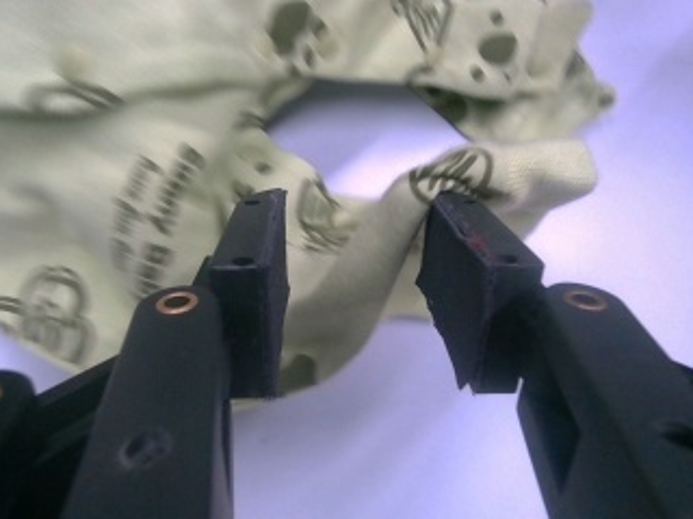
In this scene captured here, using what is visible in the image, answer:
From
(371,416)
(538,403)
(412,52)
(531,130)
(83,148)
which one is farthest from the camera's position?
(531,130)

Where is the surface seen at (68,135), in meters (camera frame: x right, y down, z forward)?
(-0.086, -0.038, 0.141)

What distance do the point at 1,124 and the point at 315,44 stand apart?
10.9 cm

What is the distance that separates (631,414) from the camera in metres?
0.055

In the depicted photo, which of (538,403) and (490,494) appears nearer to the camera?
(538,403)

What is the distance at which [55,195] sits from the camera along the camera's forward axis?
0.467ft

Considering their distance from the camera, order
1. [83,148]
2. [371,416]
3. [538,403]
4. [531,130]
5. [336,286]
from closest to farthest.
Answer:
[538,403] → [336,286] → [83,148] → [371,416] → [531,130]

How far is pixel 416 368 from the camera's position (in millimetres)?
175

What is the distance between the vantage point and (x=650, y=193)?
0.224 m

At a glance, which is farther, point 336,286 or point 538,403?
point 336,286

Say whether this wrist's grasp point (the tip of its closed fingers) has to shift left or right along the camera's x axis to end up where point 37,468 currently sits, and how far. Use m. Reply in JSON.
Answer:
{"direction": "left", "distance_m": 0.041}

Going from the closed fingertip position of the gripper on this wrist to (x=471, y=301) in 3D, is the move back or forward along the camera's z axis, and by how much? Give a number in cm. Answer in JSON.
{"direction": "back", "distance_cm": 2.1}

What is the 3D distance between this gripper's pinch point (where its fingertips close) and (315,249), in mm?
49

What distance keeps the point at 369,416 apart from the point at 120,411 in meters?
0.123

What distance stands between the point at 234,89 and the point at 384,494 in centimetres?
14.7

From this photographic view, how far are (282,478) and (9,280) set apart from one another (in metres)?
0.113

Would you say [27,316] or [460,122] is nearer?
[27,316]

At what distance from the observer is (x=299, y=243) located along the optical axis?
0.155m

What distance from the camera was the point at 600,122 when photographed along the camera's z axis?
0.238 metres

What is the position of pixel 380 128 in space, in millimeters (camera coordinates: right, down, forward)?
(15, -60, 217)

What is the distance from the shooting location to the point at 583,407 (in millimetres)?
61

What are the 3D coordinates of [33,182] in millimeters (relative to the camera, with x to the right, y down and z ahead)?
(-98, -24, 143)

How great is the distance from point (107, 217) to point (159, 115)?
0.036 meters

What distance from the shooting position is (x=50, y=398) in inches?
2.55

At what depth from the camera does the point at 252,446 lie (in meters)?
0.156

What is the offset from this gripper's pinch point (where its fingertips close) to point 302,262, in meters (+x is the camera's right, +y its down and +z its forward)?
(-0.016, 0.006, 0.043)

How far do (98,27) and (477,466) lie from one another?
18.9 cm
